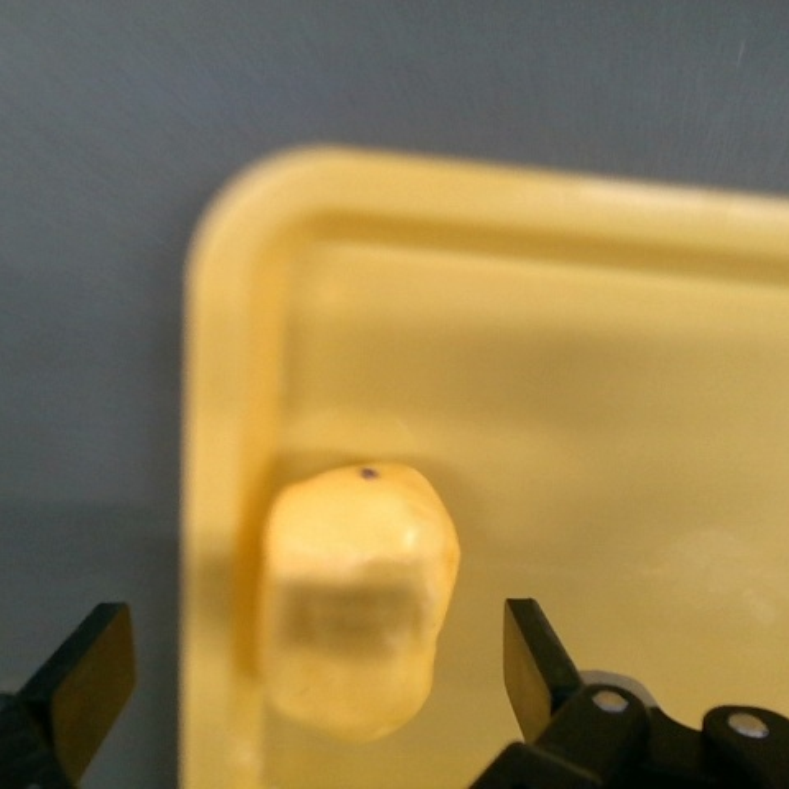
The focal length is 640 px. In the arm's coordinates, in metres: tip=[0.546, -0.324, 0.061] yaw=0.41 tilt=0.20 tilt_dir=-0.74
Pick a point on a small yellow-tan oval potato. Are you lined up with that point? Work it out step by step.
Small yellow-tan oval potato: pixel (360, 590)
Spot straight below the gripper: (319, 610)
Gap right in the picture ~ 0.011 m
Gap up in the picture ~ 0.006 m
Picture right, in the arm's axes = (cos(yaw), sin(yaw)) = (cos(0.41), sin(0.41)) = (0.917, 0.399)
Picture up, in the arm's axes = (-sin(yaw), cos(yaw)) = (-0.399, 0.917)
Move = gap right * picture right + gap up * picture up = 0.011 * (0.917, 0.399) + 0.006 * (-0.399, 0.917) = (0.008, 0.010) m
New position = tip + move = (0.546, -0.324) + (0.008, 0.010) = (0.554, -0.314) m
Distance to move = sqrt(0.008**2 + 0.010**2) = 0.013 m
Lined up (within 0.02 m)? 0.013 < 0.02, so yes
